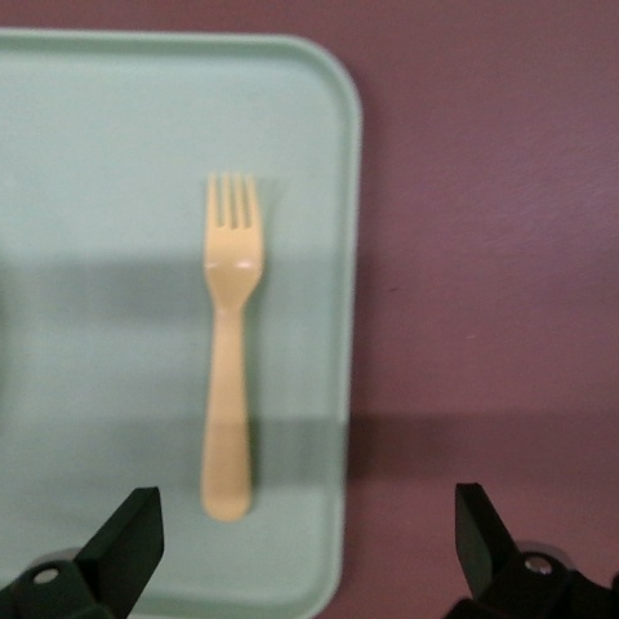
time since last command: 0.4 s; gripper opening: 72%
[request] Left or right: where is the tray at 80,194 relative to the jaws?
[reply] left
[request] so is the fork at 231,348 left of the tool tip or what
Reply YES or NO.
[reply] YES.
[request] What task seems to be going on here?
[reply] The gripper seems to be either about to pick up the fork or to have just put it down.
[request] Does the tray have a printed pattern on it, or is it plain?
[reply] Plain, with shadows across it
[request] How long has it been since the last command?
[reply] It has been 0.4 s since the last command.
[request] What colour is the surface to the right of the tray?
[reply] Dull reddish purple
